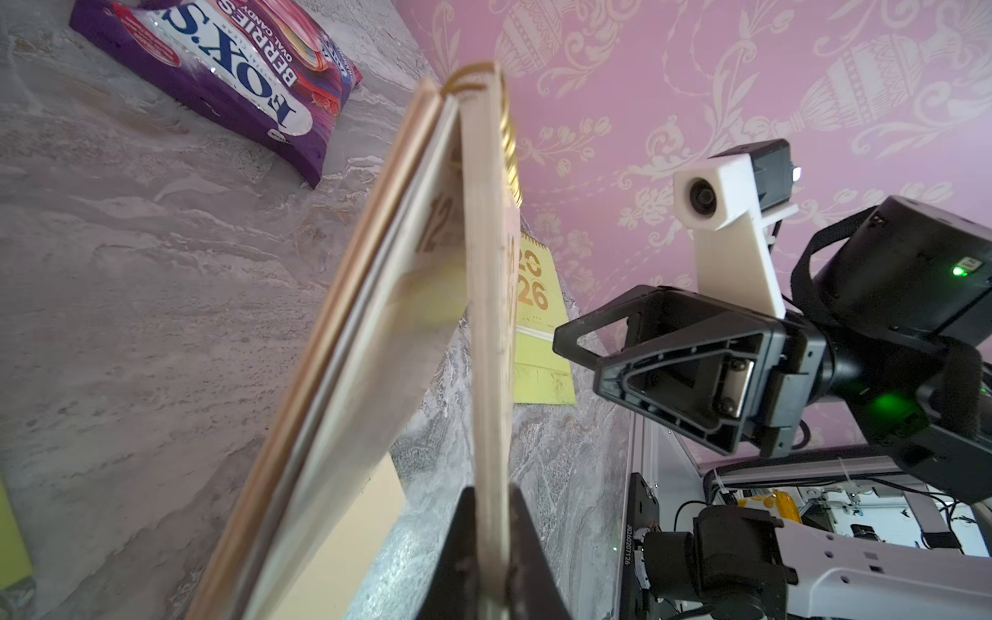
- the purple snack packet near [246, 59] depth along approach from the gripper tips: 204 millimetres
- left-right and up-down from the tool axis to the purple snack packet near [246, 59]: 158 millimetres left, then 119 millimetres up
